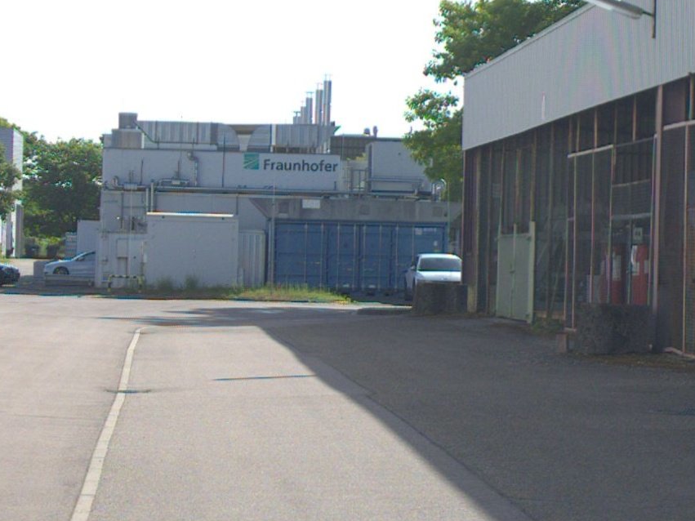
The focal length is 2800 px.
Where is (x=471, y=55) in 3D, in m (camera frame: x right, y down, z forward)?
(3.27, -5.37, 74.11)

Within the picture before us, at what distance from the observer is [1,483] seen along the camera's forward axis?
1786 centimetres

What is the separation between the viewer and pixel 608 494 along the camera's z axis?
17.4 meters

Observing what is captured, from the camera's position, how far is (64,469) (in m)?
19.3

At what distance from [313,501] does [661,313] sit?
919 inches

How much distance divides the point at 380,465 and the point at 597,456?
1.74 metres

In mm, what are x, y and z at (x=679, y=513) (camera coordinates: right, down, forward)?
(1915, 1452, 16277)

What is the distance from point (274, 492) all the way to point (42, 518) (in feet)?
7.42

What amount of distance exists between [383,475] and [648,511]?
2.97m

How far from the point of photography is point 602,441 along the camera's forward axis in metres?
22.0

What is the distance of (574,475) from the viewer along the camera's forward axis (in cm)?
1892

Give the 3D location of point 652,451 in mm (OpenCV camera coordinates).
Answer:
(2276, 1414, 21034)

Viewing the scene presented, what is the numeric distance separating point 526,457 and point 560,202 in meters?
36.6

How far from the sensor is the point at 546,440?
22108 millimetres

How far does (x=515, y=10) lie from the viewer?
73.5 m

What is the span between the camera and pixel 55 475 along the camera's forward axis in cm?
1871

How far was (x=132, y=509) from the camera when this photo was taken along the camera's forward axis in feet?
54.6
